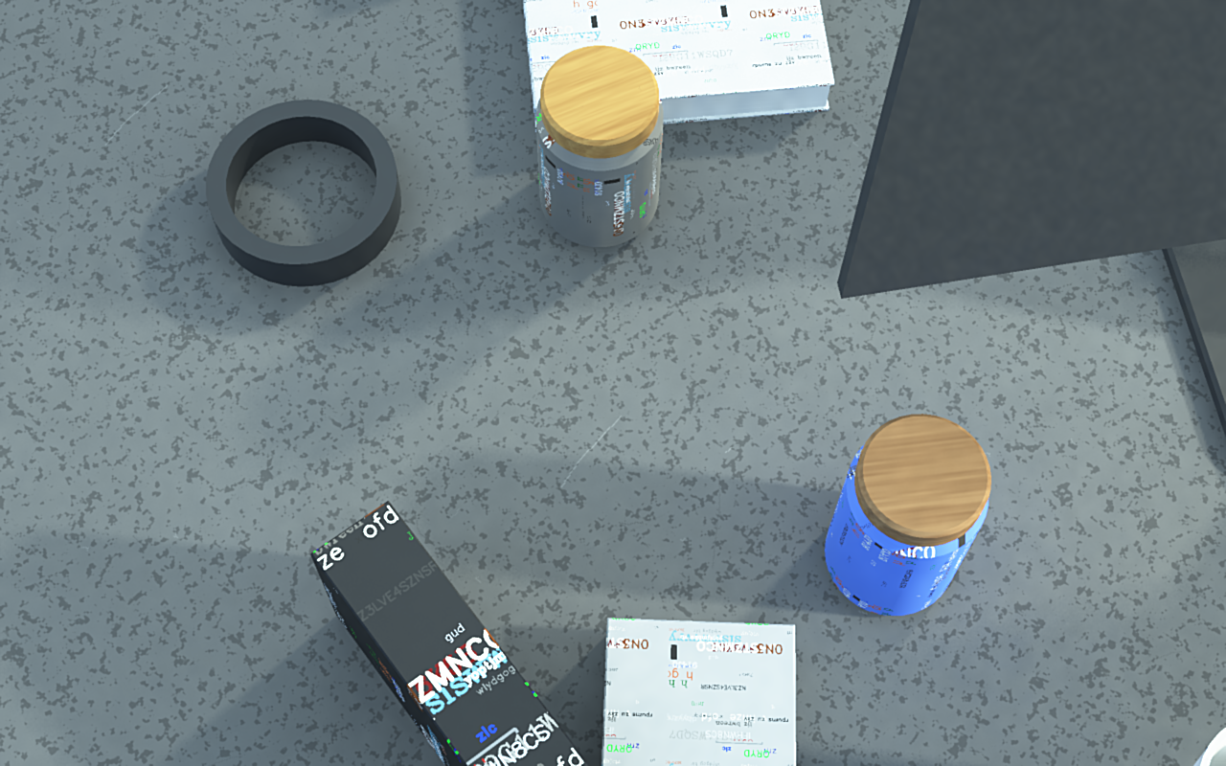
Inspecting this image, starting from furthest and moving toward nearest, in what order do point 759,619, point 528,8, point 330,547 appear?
point 528,8 → point 759,619 → point 330,547

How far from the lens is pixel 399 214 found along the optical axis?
952mm

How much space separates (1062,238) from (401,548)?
310mm

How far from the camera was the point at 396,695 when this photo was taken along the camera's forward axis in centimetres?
84.0

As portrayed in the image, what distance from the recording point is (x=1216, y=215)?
79.1 centimetres

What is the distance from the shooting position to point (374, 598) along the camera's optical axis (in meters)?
0.774

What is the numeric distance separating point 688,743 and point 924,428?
6.82 inches

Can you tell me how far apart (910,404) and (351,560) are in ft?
0.969

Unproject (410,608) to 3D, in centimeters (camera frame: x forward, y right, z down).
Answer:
(77.3, -8.5, 9.4)

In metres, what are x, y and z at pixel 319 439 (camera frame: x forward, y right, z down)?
(0.900, -0.143, 0.027)

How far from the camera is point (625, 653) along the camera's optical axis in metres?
0.829

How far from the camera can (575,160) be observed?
34.25 inches

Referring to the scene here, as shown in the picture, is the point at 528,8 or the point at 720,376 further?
the point at 528,8

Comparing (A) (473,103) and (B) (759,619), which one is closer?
(B) (759,619)

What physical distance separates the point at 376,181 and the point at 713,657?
0.976 ft

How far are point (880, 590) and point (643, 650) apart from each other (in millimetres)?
110

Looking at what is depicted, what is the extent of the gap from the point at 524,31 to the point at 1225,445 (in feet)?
1.390

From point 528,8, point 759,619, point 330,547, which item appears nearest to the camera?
point 330,547

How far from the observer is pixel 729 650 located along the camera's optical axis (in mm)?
830

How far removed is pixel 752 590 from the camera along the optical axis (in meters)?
0.870

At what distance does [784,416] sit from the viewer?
2.975ft

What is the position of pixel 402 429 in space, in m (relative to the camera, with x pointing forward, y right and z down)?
(0.902, -0.103, 0.023)

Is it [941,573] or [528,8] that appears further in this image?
[528,8]
